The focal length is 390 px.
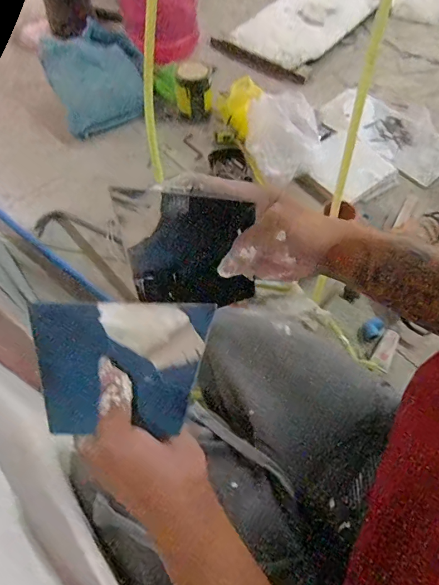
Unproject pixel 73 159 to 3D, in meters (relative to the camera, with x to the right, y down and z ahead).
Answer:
(-0.399, -0.364, 1.077)

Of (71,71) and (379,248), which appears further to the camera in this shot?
(71,71)

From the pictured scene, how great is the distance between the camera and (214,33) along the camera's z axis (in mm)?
1434

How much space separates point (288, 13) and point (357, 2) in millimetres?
246

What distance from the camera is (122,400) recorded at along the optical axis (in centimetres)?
27.6

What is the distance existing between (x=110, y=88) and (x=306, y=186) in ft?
1.969

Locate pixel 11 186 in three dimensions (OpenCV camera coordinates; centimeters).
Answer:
(-53.5, -27.2, 101.7)

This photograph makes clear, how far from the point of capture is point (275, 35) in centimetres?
127.3

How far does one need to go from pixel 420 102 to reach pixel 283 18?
0.503 metres

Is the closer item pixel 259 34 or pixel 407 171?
pixel 407 171

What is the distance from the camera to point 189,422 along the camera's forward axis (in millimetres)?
468

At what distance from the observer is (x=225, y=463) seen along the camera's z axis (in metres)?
0.422

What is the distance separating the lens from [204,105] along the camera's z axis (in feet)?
3.509

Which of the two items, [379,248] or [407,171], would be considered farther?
[407,171]

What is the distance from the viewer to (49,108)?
1.174 meters

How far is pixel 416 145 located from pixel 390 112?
0.433 feet

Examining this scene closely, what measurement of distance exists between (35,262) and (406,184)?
36.51 inches

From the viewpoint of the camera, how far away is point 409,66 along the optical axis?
4.031ft

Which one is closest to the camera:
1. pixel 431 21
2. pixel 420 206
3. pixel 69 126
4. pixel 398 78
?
pixel 420 206

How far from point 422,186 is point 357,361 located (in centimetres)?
56.1

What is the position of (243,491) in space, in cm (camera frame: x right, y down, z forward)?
(2.4, 19.9, 39.5)

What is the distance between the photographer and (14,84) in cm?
120.6

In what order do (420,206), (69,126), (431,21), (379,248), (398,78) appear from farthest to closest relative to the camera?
(431,21) → (398,78) → (69,126) → (420,206) → (379,248)
